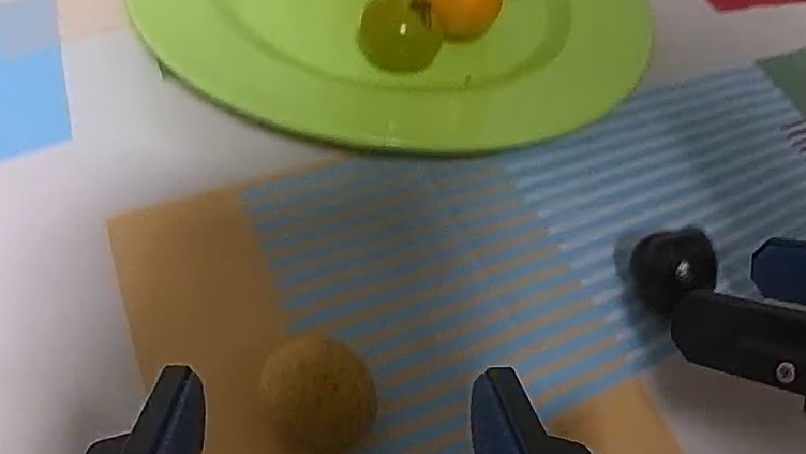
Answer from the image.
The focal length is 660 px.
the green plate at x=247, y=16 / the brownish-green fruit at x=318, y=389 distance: 15.7cm
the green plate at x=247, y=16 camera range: 24.5cm
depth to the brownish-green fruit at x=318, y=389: 14.1cm
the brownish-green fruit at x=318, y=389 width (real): 2.4cm
